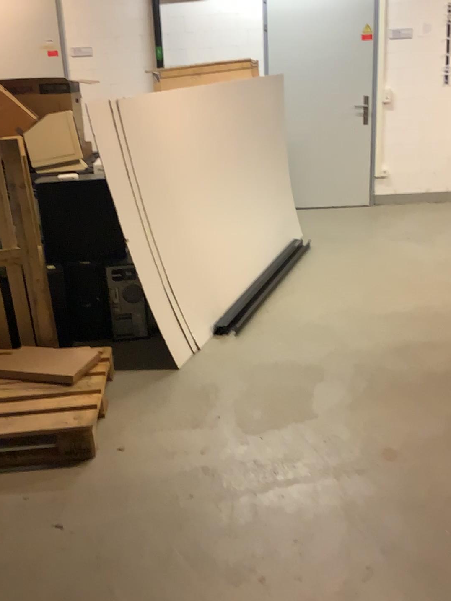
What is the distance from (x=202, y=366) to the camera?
3.46 meters

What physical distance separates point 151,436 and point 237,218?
2.13 m

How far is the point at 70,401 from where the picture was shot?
9.24 feet

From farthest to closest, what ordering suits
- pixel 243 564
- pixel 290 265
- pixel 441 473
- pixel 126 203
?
1. pixel 290 265
2. pixel 126 203
3. pixel 441 473
4. pixel 243 564

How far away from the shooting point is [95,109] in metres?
3.34

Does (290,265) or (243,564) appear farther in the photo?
(290,265)

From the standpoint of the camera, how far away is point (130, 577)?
2.08 meters

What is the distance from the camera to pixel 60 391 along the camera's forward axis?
2.92 meters

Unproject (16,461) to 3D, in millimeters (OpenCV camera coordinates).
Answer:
(-826, 635, 2677)

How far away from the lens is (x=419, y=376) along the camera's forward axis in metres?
3.22

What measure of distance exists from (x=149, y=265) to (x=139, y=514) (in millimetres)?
1452

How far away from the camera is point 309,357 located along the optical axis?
3490 mm

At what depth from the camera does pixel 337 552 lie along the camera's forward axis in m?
2.13

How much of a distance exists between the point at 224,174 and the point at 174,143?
68cm

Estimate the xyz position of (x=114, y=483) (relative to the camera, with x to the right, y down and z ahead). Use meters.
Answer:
(-0.42, 0.68, 2.53)

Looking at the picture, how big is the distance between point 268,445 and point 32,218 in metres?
1.66

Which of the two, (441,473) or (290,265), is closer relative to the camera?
(441,473)

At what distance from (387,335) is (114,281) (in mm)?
1565

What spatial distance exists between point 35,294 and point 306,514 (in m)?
1.93

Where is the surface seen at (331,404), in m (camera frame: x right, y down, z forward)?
(0.47, 0.46, 3.01)

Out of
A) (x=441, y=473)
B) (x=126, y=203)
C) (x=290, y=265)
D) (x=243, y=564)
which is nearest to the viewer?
(x=243, y=564)

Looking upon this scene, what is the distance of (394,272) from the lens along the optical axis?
471 centimetres
